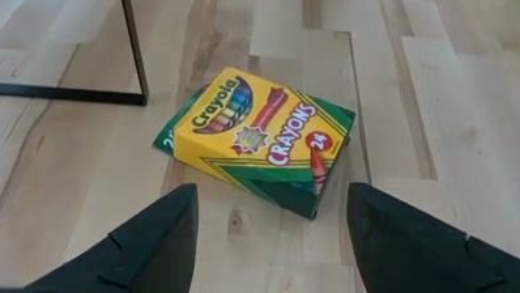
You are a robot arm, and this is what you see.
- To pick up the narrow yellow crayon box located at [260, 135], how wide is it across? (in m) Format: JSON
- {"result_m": 0.10}
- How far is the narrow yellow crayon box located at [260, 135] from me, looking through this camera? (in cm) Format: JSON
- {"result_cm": 26}
